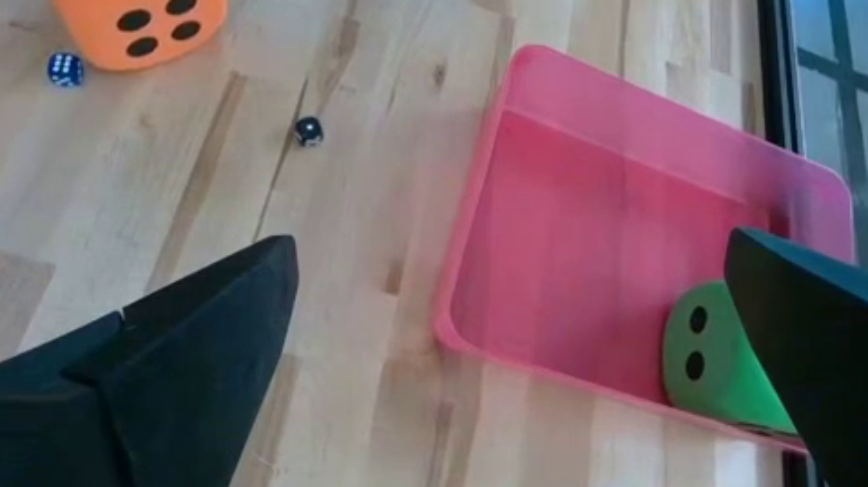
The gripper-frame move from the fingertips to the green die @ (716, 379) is one hundred twenty-six millimetres right, one hundred seventy-two millimetres down and one hundred seventy-two millimetres forward.
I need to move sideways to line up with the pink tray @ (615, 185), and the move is ninety-one millimetres right.
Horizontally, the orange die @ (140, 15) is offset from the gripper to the left.
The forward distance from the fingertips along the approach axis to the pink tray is two hundred ninety-seven millimetres.
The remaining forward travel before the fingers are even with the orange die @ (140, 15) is two hundred twenty-two millimetres.
